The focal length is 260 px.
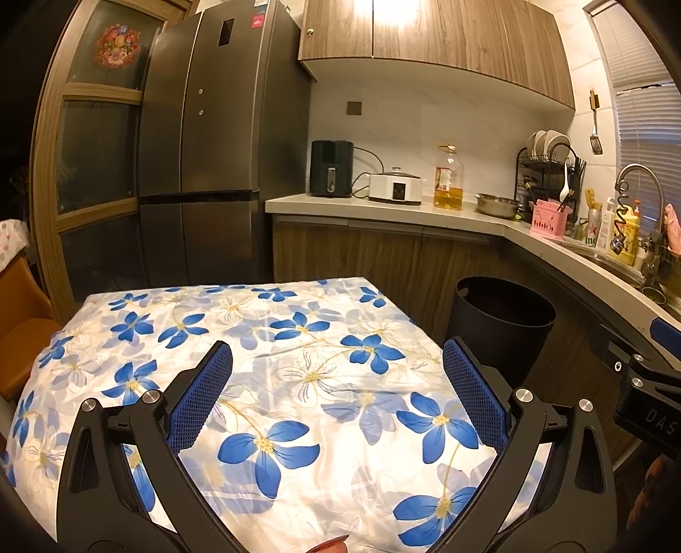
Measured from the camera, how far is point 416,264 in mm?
1001

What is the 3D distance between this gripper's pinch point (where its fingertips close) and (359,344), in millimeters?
284

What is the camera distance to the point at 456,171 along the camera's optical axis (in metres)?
1.143

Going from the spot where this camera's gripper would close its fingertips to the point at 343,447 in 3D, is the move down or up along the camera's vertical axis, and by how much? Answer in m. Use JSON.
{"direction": "down", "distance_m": 0.151}

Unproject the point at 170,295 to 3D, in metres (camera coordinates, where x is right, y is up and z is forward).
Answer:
(-0.378, -0.055, 0.497)

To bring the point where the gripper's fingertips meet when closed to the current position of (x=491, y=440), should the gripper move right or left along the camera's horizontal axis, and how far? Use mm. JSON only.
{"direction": "right", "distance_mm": 50}

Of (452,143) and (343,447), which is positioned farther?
(452,143)

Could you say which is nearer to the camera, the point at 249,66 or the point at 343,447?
the point at 343,447

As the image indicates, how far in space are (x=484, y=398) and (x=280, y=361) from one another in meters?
0.313

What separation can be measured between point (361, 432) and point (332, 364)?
0.377 ft

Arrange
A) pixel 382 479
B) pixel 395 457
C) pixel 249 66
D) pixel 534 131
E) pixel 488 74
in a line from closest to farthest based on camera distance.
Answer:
pixel 382 479 → pixel 395 457 → pixel 249 66 → pixel 488 74 → pixel 534 131

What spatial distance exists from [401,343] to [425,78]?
1.386 m

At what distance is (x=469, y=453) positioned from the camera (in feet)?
0.681

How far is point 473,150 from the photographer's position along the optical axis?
126.7 cm

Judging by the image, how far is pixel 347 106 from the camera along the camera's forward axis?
1309 mm

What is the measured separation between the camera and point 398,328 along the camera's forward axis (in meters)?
0.466

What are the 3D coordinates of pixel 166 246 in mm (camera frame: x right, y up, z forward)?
(-807, 114, 1028)

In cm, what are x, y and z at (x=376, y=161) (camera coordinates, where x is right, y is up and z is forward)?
(22.1, 62.5, 138.3)

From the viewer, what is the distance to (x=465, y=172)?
1.319 meters

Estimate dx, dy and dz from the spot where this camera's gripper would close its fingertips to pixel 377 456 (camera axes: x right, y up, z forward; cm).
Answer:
(4.2, -15.9, 8.7)

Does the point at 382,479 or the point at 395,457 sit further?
the point at 395,457

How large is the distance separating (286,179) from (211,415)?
3.709 ft

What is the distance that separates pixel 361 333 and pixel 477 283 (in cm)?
29.7

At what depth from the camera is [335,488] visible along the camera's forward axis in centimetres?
18.1

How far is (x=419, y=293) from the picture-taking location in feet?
3.399

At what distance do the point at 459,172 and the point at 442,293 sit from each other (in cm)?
63.3

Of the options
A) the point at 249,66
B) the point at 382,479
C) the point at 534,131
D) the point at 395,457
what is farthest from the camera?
the point at 534,131
